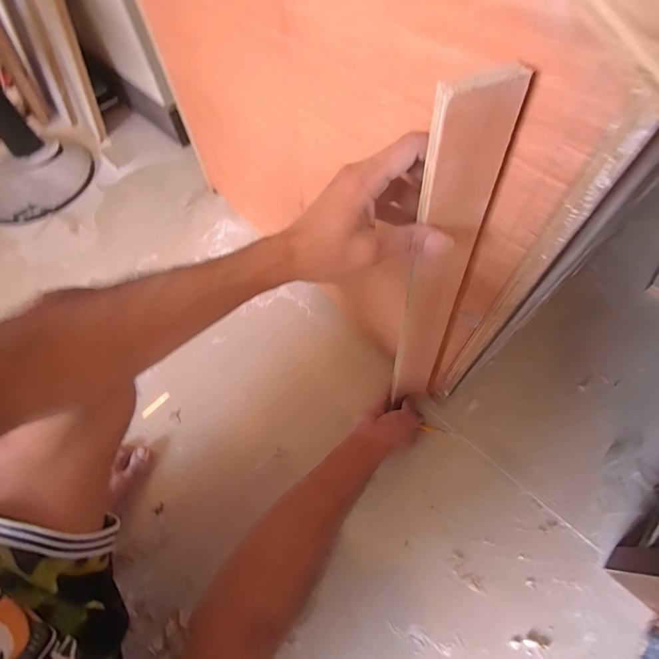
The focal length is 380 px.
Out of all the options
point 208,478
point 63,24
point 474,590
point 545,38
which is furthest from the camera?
point 63,24

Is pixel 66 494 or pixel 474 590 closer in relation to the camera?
pixel 66 494

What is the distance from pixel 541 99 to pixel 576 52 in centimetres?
3.0

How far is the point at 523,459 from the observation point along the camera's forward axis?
24.24 inches

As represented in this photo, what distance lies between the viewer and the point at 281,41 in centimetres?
39.2

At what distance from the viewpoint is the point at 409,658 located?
1.662 ft

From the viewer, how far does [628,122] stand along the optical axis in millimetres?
211

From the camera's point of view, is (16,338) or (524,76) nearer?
(524,76)

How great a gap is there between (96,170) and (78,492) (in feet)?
2.850

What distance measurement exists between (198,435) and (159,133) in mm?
812

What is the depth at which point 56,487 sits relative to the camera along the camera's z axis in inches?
14.11

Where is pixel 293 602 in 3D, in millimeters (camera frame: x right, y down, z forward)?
(-35, 267, 376)

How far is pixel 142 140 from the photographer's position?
1.016 metres

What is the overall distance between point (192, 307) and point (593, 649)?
25.89 inches

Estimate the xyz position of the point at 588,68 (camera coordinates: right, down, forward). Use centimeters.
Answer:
(14.1, -14.2, 20.9)

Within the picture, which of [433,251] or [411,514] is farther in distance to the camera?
[411,514]

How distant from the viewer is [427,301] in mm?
394

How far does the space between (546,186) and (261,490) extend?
0.548 meters

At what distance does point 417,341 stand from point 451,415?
24.5 centimetres

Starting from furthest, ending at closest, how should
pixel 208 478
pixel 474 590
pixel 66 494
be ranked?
pixel 208 478 > pixel 474 590 > pixel 66 494

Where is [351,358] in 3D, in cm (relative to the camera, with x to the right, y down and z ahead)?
(4.1, 5.5, 73.0)

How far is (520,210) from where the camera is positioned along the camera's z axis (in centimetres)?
29.6

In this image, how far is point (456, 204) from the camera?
29.3cm
